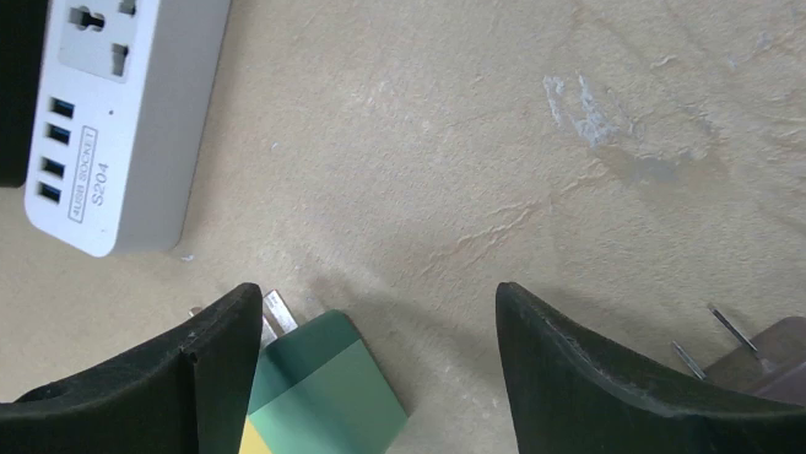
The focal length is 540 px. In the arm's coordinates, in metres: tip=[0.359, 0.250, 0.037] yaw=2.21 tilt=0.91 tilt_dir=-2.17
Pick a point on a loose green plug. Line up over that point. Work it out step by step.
Loose green plug: at (330, 419)
Where the gripper would land: (411, 280)
Gap right in the image ≈ -0.013 m
Gap up in the image ≈ -0.035 m
Image right, in the arm's axes = (cos(yaw), sin(yaw)) = (cos(2.21), sin(2.21)) = (-0.597, 0.803)
Image up, in the arm's axes = (-sin(yaw), cos(yaw)) = (-0.803, -0.597)
Move = gap right * image right + gap up * image up = -0.013 * (-0.597, 0.803) + (-0.035) * (-0.803, -0.597) = (0.036, 0.010) m
Target = tip + move = (0.359, 0.250) + (0.036, 0.010) = (0.395, 0.260) m
Distance to move = sqrt(0.036^2 + 0.010^2) = 0.037 m
Lined up already (within 0.02 m)? 0.037 >= 0.02, so no
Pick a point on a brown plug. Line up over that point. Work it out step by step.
Brown plug: at (798, 360)
Where the gripper would land: (411, 280)
Gap right in the image ≈ 0.099 m
Gap up in the image ≈ -0.009 m
Image right, in the arm's axes = (cos(yaw), sin(yaw)) = (cos(2.21), sin(2.21)) = (-0.597, 0.803)
Image up, in the arm's axes = (-sin(yaw), cos(yaw)) = (-0.803, -0.597)
Move = gap right * image right + gap up * image up = 0.099 * (-0.597, 0.803) + (-0.009) * (-0.803, -0.597) = (-0.052, 0.085) m
Target = tip + move = (0.359, 0.250) + (-0.052, 0.085) = (0.307, 0.335) m
Distance to move = sqrt((-0.052)^2 + 0.085^2) = 0.100 m
Lined up already (within 0.02 m)? 0.100 >= 0.02, so no
